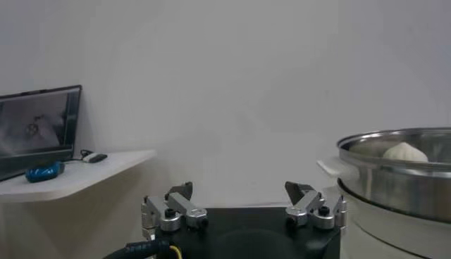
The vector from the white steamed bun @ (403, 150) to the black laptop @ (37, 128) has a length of 1031 millimeters.
